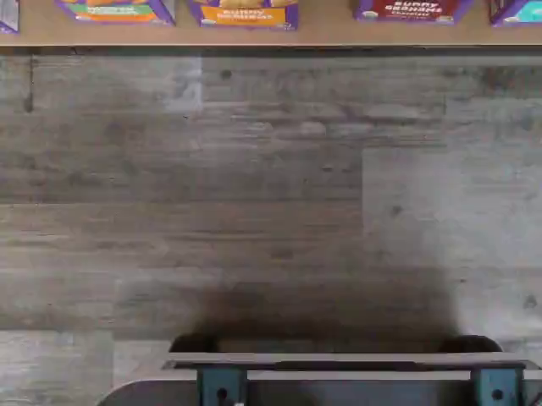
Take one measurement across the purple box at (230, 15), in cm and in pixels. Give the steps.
Actual span ~ 13.6 cm
Edges: (194, 15), (298, 15)
Span in the image = 298 - 194 = 104 px
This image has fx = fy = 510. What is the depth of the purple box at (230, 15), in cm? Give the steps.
Depth = focal length * actual span / span in the image = 510 * 13.6 / 104 = 66.7 cm
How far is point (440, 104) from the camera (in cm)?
78.2
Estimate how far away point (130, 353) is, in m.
0.797
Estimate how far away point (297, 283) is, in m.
0.790
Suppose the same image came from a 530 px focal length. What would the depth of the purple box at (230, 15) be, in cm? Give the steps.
Depth = focal length * actual span / span in the image = 530 * 13.6 / 104 = 69.3 cm
